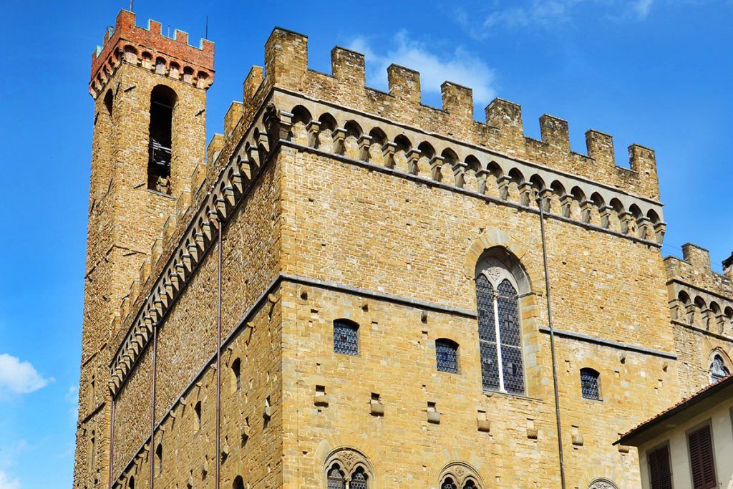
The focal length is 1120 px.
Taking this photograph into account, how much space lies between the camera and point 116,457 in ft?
115

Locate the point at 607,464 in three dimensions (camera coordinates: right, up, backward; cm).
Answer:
(513, -468, -2383)

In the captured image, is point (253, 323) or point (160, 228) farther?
point (160, 228)

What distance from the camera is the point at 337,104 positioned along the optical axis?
935 inches

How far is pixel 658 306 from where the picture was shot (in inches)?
1044

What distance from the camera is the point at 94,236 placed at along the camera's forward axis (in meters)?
40.8

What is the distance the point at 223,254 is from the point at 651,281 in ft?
33.4

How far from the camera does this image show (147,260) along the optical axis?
114 ft

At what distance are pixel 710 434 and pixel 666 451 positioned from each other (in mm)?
1728

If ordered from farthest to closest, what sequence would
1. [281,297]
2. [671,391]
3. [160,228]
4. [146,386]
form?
[160,228] → [146,386] → [671,391] → [281,297]

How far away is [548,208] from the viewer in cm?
2603

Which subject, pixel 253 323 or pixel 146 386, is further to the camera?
pixel 146 386

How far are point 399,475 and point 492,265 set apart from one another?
5931 mm

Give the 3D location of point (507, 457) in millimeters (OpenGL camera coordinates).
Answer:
(2861, -4302, -22641)

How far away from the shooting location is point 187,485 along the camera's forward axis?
26438 mm

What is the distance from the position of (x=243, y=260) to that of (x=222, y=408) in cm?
325

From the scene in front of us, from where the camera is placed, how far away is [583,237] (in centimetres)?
2620

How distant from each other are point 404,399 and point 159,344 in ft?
36.7

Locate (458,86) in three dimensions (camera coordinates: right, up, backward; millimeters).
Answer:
(2138, 3677, -26000)

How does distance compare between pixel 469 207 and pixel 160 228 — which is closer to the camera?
pixel 469 207

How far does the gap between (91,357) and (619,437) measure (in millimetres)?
21324

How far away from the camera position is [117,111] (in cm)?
4109

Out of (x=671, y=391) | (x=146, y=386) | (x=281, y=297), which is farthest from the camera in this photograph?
(x=146, y=386)
